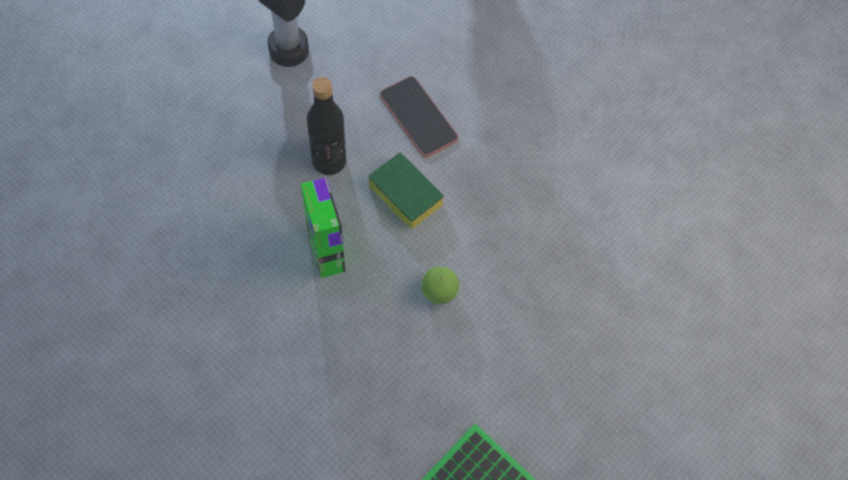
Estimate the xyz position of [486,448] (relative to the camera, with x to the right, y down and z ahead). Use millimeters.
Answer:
(95, 316, 1434)

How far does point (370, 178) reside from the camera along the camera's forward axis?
5.253 feet

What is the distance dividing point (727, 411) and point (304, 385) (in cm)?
66.7

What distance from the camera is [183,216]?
159.5cm

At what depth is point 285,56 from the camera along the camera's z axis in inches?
66.95

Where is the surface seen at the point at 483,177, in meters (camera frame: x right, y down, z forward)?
(0.104, -0.109, 1.651)

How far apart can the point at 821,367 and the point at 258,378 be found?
2.965 ft

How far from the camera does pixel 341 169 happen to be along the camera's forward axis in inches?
64.61

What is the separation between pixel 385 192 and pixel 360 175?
76 millimetres

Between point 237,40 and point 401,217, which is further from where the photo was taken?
point 237,40

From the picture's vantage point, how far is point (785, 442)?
1.476 metres

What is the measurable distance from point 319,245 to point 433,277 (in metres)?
0.193

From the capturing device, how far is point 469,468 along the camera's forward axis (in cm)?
142.1

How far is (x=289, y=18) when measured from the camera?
1609 mm

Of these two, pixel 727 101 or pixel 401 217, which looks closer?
pixel 401 217

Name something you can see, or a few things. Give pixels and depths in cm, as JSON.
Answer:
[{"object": "phone", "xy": [418, 116], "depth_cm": 168.9}, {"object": "bottle", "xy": [326, 130], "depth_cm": 151.0}]

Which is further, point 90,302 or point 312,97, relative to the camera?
point 312,97

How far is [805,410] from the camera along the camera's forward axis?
1499mm
